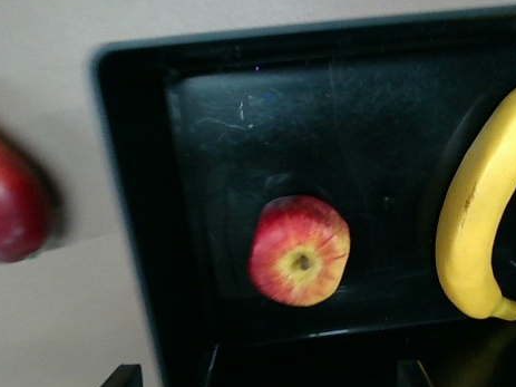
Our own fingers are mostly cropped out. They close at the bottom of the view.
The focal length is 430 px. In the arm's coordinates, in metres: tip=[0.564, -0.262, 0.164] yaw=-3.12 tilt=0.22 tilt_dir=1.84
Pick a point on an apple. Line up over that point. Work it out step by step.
Apple: pixel (302, 236)
Spot straight below the gripper: (272, 257)
Gap right in the image ≈ 0.018 m
Gap up in the image ≈ 0.013 m
Image right, in the arm's axes = (cos(yaw), sin(yaw)) = (cos(-3.12), sin(-3.12)) = (-1.000, -0.022)
Image up, in the arm's axes = (-sin(yaw), cos(yaw)) = (0.022, -1.000)
Move = gap right · image right + gap up · image up = 0.018 · (-1.000, -0.022) + 0.013 · (0.022, -1.000) = (-0.018, -0.013) m
Goal = tip + move = (0.564, -0.262) + (-0.018, -0.013) = (0.546, -0.275) m
Length of the move = √((-0.018)² + (-0.013)²) = 0.022 m
Lined up before the move (within 0.02 m)? 0.022 ≥ 0.02, so no
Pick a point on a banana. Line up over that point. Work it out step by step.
Banana: pixel (510, 139)
Spot straight below the gripper: (272, 257)
Gap right in the image ≈ 0.160 m
Gap up in the image ≈ 0.064 m
Image right, in the arm's axes = (cos(yaw), sin(yaw)) = (cos(-3.12), sin(-3.12)) = (-1.000, -0.022)
Image up, in the arm's axes = (-sin(yaw), cos(yaw)) = (0.022, -1.000)
Move = gap right · image right + gap up · image up = 0.160 · (-1.000, -0.022) + 0.064 · (0.022, -1.000) = (-0.159, -0.068) m
Goal = tip + move = (0.564, -0.262) + (-0.159, -0.068) = (0.405, -0.330) m
Length of the move = √((-0.159)² + (-0.068)²) = 0.173 m
Lined up before the move (within 0.02 m)? 0.173 ≥ 0.02, so no
